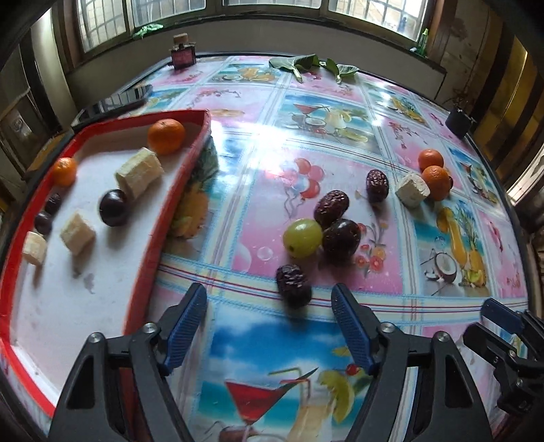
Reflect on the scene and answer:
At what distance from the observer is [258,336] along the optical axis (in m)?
0.111

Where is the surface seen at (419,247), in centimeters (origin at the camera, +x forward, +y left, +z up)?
(14.4, -12.6, -1.5)

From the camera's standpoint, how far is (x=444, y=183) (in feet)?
0.497

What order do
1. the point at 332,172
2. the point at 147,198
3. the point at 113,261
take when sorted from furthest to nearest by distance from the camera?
1. the point at 332,172
2. the point at 147,198
3. the point at 113,261

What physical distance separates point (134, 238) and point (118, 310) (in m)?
0.054

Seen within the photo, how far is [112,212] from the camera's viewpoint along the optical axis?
0.400 ft

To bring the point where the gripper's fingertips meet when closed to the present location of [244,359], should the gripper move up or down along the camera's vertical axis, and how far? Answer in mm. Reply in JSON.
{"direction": "down", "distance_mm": 39}

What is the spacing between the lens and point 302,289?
0.366 feet

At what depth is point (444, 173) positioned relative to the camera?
0.151m

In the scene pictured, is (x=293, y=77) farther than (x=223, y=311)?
Yes

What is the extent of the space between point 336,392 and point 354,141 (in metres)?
0.234

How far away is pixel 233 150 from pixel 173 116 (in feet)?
0.251

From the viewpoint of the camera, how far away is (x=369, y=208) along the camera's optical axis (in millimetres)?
160

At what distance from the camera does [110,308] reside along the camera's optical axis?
10.6cm

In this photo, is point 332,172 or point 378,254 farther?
point 332,172

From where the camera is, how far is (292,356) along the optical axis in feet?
0.347

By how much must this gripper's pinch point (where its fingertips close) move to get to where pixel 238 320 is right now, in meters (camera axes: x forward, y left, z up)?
(-0.016, 0.018, -0.019)

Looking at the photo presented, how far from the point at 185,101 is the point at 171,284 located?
0.854ft

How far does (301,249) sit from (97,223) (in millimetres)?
169

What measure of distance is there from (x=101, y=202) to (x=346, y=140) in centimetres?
24.1

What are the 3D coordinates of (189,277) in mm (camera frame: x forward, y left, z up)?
(126, 51, -31)

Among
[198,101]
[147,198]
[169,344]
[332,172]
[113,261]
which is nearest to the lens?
[169,344]

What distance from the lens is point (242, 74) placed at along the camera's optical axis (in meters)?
0.304

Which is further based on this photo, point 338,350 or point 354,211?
point 354,211

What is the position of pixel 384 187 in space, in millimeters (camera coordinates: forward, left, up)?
(151, -93, 35)

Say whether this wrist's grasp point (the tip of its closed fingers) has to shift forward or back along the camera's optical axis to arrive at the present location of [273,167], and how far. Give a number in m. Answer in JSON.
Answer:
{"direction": "forward", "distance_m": 0.045}

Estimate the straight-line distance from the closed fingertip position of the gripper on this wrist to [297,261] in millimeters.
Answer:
23
